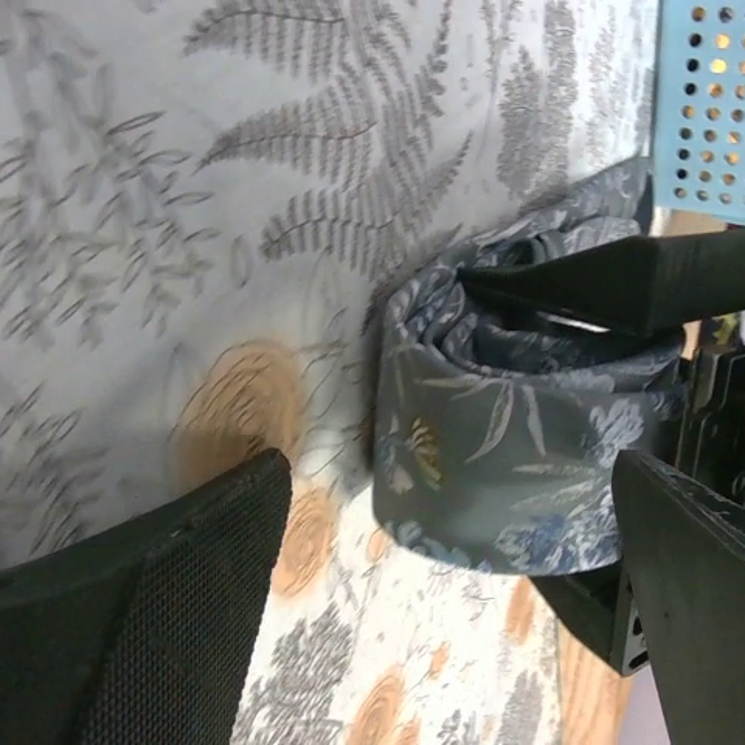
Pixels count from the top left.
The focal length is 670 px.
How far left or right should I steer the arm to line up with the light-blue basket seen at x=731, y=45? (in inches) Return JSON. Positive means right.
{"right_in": 6.6}
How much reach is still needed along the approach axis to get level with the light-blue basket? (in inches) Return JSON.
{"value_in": 12.8}
